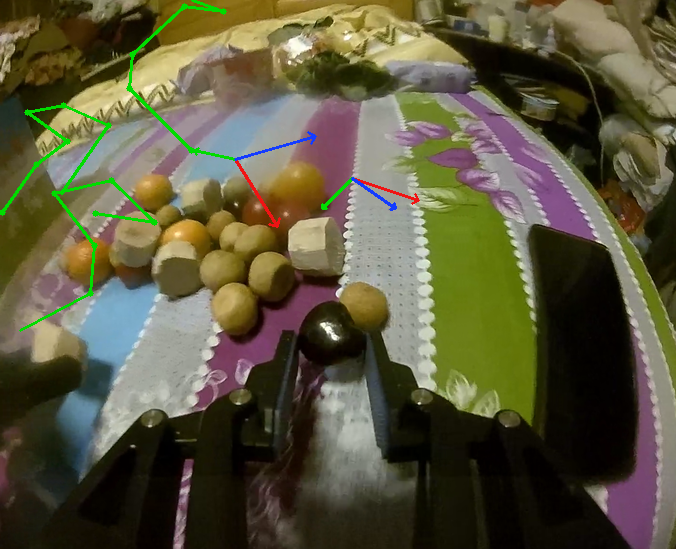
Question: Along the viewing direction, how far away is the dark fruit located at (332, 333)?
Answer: 11.6 cm.

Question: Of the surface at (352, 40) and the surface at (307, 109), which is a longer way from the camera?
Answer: The surface at (352, 40).

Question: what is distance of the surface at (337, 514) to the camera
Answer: 8.8 cm.

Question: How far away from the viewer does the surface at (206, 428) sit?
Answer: 6.4 cm.

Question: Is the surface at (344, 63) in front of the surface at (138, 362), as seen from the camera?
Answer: No.

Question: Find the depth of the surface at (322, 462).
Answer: 10.4 cm.

